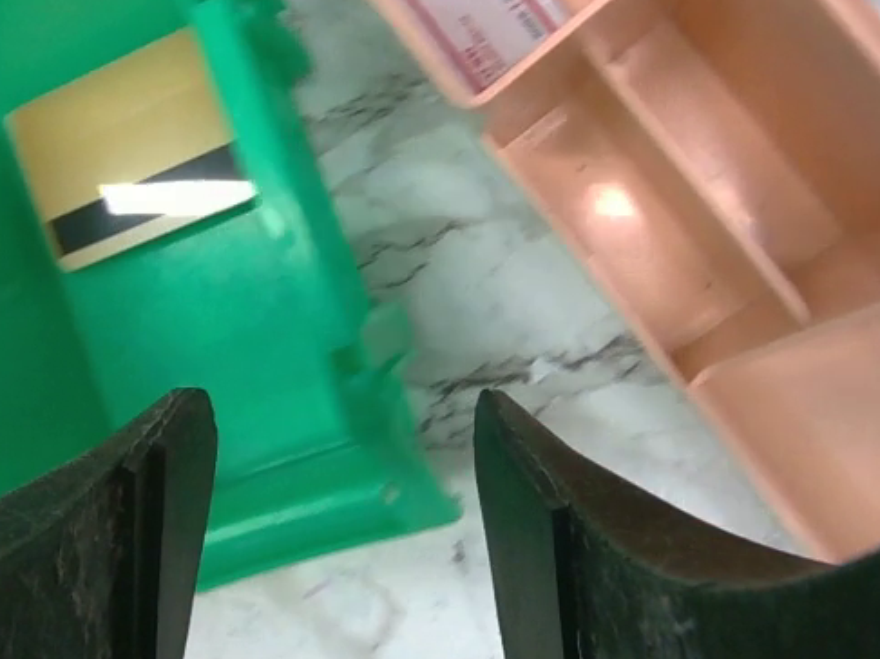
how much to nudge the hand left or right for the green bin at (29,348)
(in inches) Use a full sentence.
The left/right gap between the gripper fingers and the green bin at (29,348) measures 3.9in to the left.
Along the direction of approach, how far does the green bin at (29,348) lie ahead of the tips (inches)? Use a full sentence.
The approach-axis offset between the TCP and the green bin at (29,348) is 2.5in.
